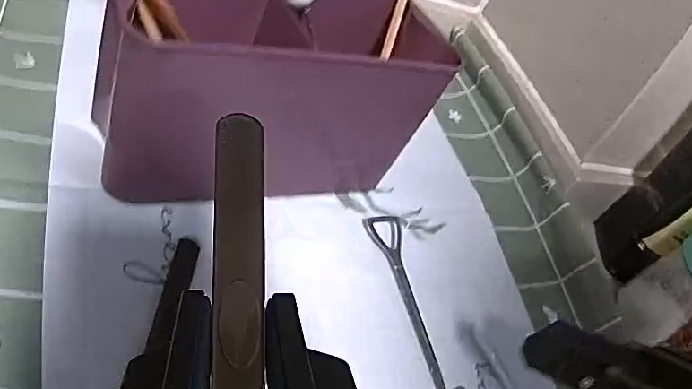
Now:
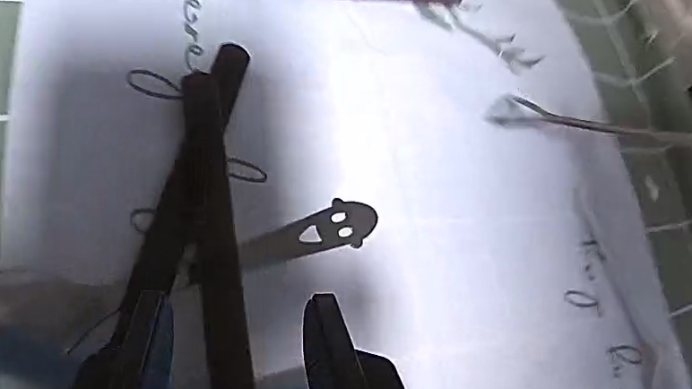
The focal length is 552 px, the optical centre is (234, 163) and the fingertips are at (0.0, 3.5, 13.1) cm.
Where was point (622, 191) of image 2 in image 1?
[518, 320]
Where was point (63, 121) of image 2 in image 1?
[80, 295]
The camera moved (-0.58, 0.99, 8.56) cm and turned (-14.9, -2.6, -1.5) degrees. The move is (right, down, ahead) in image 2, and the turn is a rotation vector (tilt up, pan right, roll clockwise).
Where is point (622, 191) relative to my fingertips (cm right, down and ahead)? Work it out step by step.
In image 1: (518, 320)
Lens distortion: too large to triangulate
Estimated depth ≈ 23.9 cm
Right of the camera ≈ 20.5 cm
Down from the camera ≈ 1.5 cm
From the fingertips = (right, down, depth) - fingertips = (20.5, 1.5, 23.9) - (0.0, 3.5, 13.1) = (20.5, -2.0, 10.8) cm
If I closed now, would that point be between the fingertips? no
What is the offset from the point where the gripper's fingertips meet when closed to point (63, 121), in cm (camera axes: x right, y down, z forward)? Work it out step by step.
In image 1: (80, 295)
Lens distortion: too large to triangulate
Estimated depth ≈ 17.1 cm
Right of the camera ≈ -5.5 cm
Down from the camera ≈ -1.3 cm
From the fingertips = (right, down, depth) - fingertips = (-5.5, -1.3, 17.1) - (0.0, 3.5, 13.1) = (-5.5, -4.8, 4.0) cm
If I closed now, would that point be between the fingertips? no
